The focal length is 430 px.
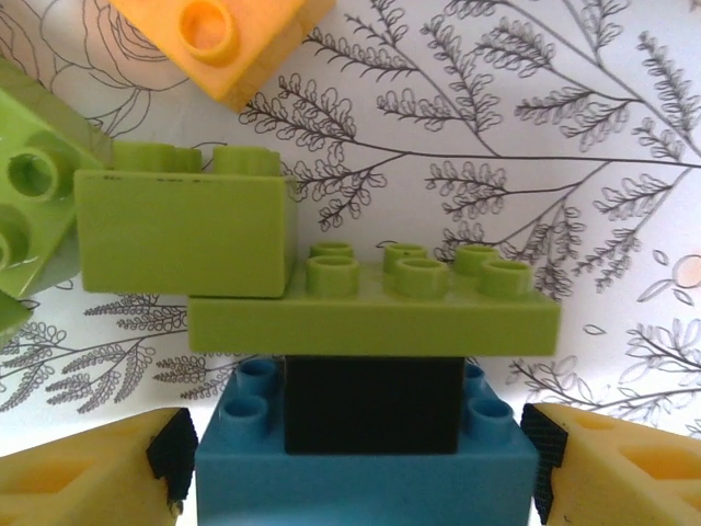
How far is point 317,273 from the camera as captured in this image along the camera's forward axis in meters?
0.071

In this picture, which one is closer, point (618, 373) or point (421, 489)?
point (421, 489)

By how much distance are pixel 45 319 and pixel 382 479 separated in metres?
0.085

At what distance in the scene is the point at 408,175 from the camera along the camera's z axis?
0.320 ft

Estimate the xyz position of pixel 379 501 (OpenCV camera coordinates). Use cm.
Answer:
(0.4, 4.1, 7.3)

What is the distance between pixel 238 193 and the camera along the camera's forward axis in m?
0.065

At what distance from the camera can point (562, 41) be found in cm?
9.3

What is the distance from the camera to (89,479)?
63 millimetres

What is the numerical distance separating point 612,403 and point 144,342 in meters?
0.122

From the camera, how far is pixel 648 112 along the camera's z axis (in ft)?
0.320

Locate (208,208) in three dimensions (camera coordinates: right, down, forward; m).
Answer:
(-0.022, -0.008, 0.065)

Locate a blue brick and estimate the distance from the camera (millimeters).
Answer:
[362,482], 73 millimeters

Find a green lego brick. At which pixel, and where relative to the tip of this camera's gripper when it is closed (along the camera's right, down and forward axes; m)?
(372, 322), offset (0.002, -0.026, -0.026)

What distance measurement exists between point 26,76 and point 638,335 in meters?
0.154

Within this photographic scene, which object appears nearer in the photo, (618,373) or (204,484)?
(204,484)

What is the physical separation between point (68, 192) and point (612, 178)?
11.5 centimetres

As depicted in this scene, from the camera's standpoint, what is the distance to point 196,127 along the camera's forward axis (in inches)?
3.64

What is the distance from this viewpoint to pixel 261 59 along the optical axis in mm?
77

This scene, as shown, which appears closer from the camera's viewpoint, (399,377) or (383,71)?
(399,377)
